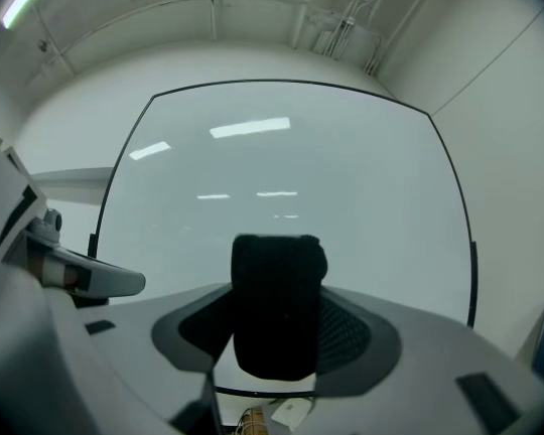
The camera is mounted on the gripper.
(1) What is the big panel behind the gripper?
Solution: It is a whiteboard with a thin dark frame.
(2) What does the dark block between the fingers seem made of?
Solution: It seems to be made of a soft, felt-like material.
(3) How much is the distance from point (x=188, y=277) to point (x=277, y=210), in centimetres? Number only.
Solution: 22.6
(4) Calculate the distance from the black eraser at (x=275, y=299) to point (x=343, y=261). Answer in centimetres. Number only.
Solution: 24.3
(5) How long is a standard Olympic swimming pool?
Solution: 50 metres
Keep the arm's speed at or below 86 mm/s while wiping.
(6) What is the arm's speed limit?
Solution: 86 mm/s
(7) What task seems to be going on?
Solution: The gripper seems to be about to wipe the board with a dark block.
